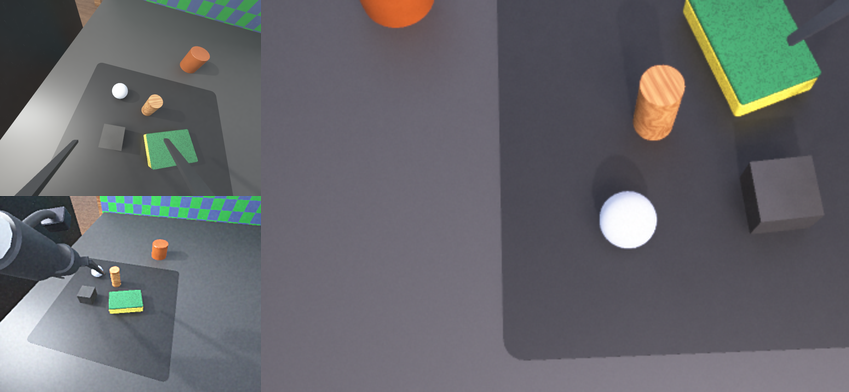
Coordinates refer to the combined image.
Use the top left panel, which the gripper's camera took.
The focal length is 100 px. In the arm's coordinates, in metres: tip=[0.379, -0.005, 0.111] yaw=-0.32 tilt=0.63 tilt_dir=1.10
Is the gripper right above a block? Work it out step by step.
Block: pixel (112, 137)
Going straight down, the gripper lands at: (119, 140)
Error right in the picture: about -0.016 m
Error up in the picture: about 0.006 m
Picture right, in the arm's axes = (cos(yaw), sin(yaw)) = (cos(-0.32), sin(-0.32)) = (0.949, -0.315)
Picture up, in the arm's axes = (-sin(yaw), cos(yaw)) = (0.315, 0.949)
Move = error right * picture right + error up * picture up = -0.016 * (0.949, -0.315) + 0.006 * (0.315, 0.949) = (-0.013, 0.011) m
Goal = tip + move = (0.379, -0.005) + (-0.013, 0.011) = (0.366, 0.006) m
Length of the move = sqrt((-0.013)^2 + 0.011^2) = 0.017 m
Lined up (within 0.02 m)? 0.017 < 0.02, so yes
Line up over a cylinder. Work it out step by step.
Cylinder: pixel (152, 105)
Going straight down, the gripper lands at: (119, 140)
Error right in the picture: about 0.061 m
Error up in the picture: about 0.064 m
Picture right, in the arm's axes = (cos(yaw), sin(yaw)) = (cos(-0.32), sin(-0.32)) = (0.949, -0.315)
Picture up, in the arm's axes = (-sin(yaw), cos(yaw)) = (0.315, 0.949)
Move = error right * picture right + error up * picture up = 0.061 * (0.949, -0.315) + 0.064 * (0.315, 0.949) = (0.078, 0.042) m
Goal = tip + move = (0.379, -0.005) + (0.078, 0.042) = (0.457, 0.037) m
Length of the move = sqrt(0.078^2 + 0.042^2) = 0.089 m
Lined up already (within 0.02 m)? 0.089 >= 0.02, so no
